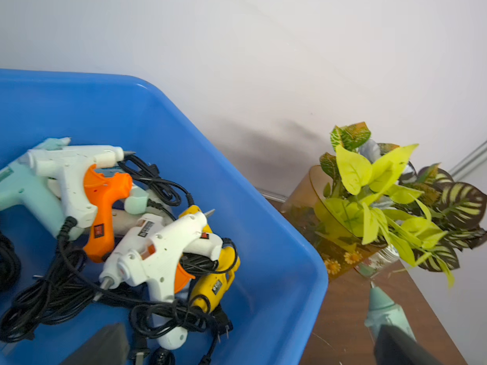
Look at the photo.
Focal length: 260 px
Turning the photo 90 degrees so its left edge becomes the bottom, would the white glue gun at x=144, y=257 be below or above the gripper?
Below
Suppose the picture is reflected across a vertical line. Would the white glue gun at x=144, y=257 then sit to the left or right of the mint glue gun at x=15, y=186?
Left
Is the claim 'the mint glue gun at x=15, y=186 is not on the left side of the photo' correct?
No
